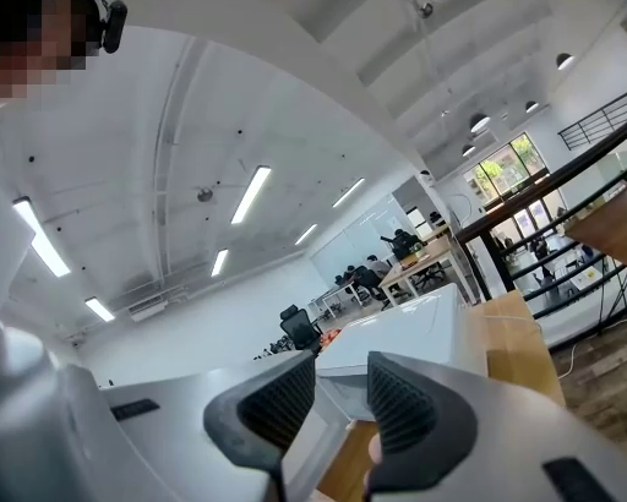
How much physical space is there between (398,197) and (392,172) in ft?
2.825

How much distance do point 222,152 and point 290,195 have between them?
2164 mm

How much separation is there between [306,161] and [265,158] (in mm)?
962

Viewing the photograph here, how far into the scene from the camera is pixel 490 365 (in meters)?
0.314

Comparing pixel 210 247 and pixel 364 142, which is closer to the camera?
pixel 364 142

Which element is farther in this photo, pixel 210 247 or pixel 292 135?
pixel 210 247

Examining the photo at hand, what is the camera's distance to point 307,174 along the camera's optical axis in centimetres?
420.5

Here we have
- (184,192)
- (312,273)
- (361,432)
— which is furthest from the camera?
(312,273)

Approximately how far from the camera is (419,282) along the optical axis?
3.076 metres

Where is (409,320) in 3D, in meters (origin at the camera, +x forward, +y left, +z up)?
(0.403, -0.239, -0.174)

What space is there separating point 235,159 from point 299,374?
11.362ft

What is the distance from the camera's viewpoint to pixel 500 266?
0.748 meters

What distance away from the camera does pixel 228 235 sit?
15.403ft

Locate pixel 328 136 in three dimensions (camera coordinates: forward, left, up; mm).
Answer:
(3367, -245, 2264)

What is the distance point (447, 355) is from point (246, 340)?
17.902ft

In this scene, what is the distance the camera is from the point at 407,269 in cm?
203.7

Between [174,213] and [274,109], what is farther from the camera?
[174,213]

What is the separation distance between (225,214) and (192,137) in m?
2.017

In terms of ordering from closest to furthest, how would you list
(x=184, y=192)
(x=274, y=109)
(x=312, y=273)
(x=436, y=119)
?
(x=274, y=109) → (x=184, y=192) → (x=436, y=119) → (x=312, y=273)

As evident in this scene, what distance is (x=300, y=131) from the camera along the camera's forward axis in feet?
9.845

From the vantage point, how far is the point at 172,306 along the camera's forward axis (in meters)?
4.277

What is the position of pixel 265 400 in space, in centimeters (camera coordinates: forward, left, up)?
(6.1, 2.2, -6.0)

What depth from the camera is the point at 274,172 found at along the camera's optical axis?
3620mm
